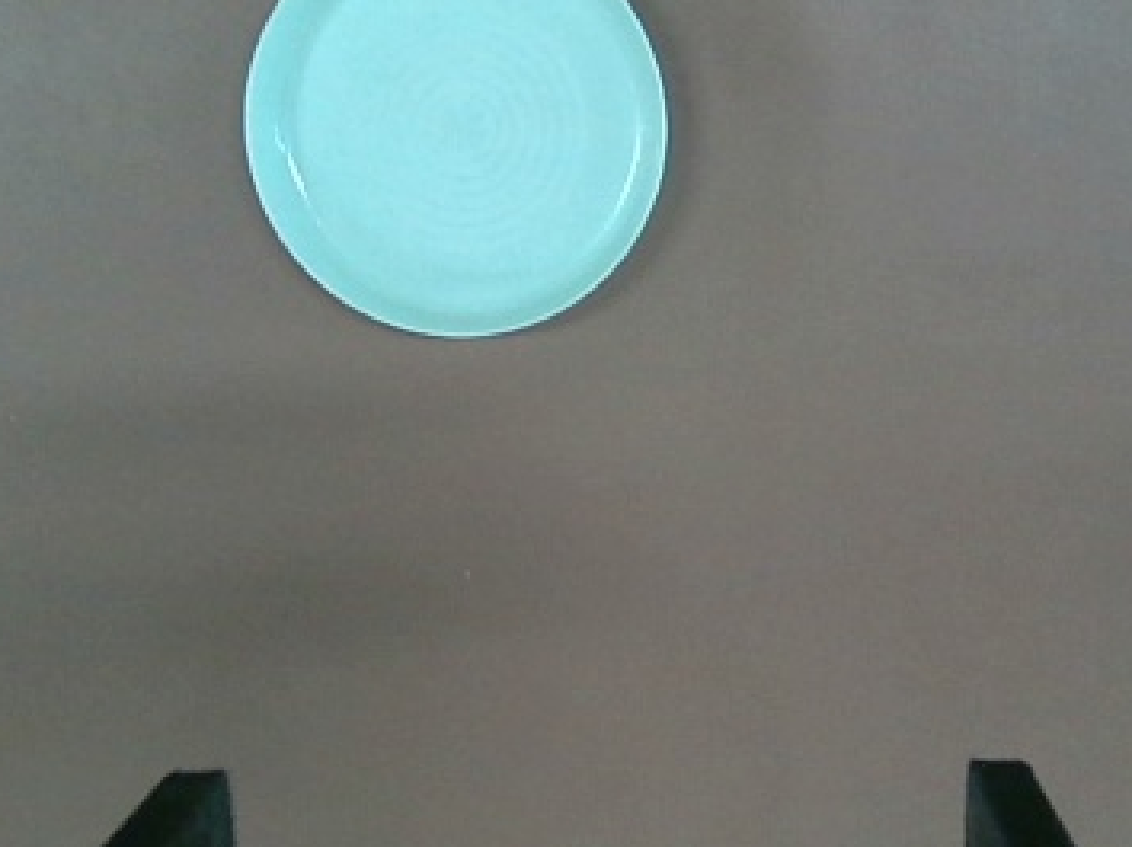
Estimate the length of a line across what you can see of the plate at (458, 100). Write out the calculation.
Actual size ≈ 18.5 cm
Opposite edges: (247, 124), (666, 124)
Size in pixels = 666 − 247 = 419 px
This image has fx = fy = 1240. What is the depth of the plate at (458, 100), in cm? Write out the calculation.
Distance from the camera = focal length × actual size ÷ size in pixels = 1240 × 18.5 ÷ 419 = 54.7 cm
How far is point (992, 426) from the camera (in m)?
0.575
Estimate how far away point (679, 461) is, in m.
0.578
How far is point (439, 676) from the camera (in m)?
0.591
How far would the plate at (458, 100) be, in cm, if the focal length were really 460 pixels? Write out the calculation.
Distance from the camera = focal length × actual size ÷ size in pixels = 460 × 18.5 ÷ 419 = 20.3 cm
